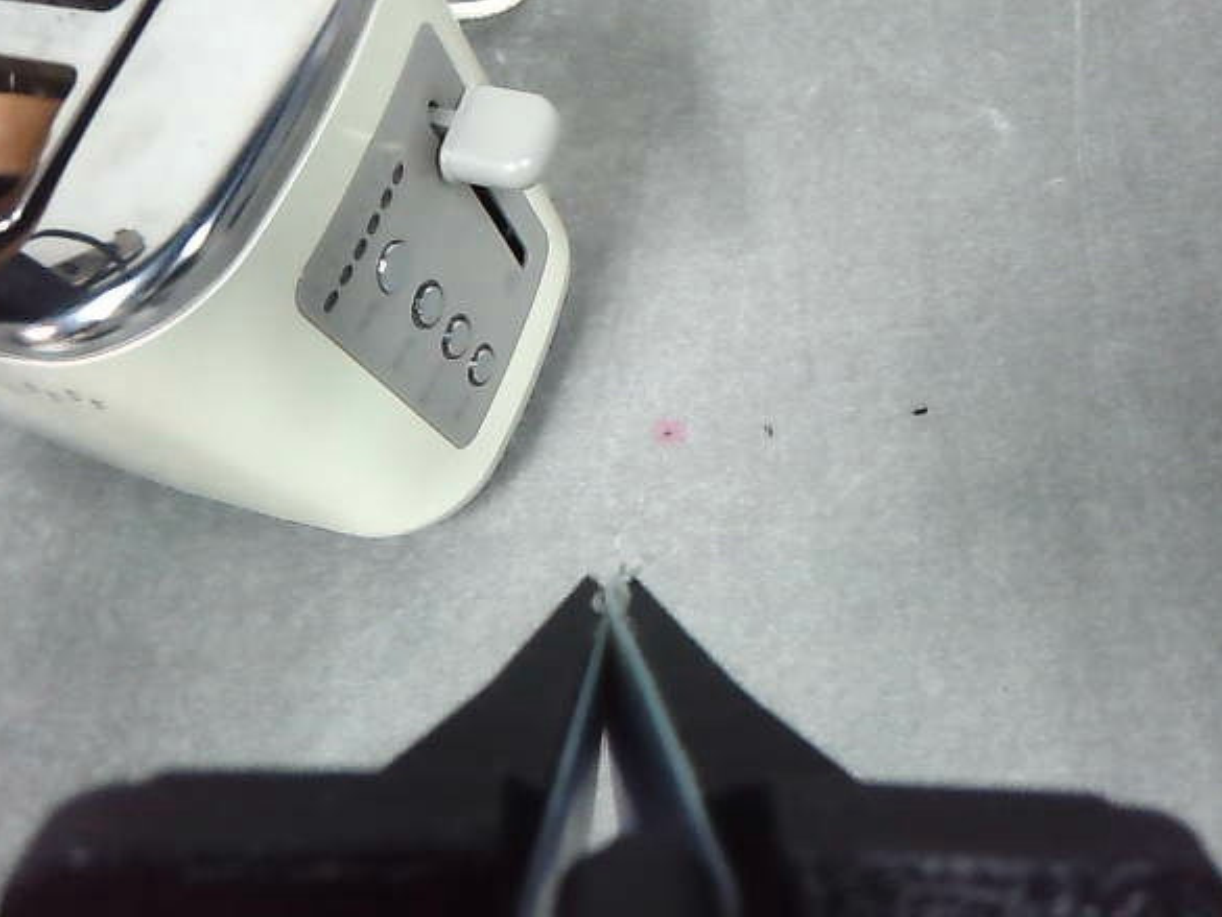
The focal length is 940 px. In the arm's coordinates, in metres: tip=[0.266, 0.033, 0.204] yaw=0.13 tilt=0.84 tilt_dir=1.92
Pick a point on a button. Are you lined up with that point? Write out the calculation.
Button: pixel (500, 134)
Spot straight below the gripper: (762, 746)
Error right in the image ≈ -0.046 m
Error up in the image ≈ 0.136 m
Image right, in the arm's axes = (cos(yaw), sin(yaw)) = (cos(0.13), sin(0.13)) = (0.992, 0.130)
Image up, in the arm's axes = (-sin(yaw), cos(yaw)) = (-0.130, 0.992)
Move = error right * image right + error up * image up = -0.046 * (0.992, 0.130) + 0.136 * (-0.130, 0.992) = (-0.063, 0.129) m
Target = tip + move = (0.266, 0.033) + (-0.063, 0.129) = (0.203, 0.162) m
Length of the move = sqrt((-0.063)^2 + 0.129^2) = 0.144 m
Lined up (within 0.02 m)? 0.144 >= 0.02, so no
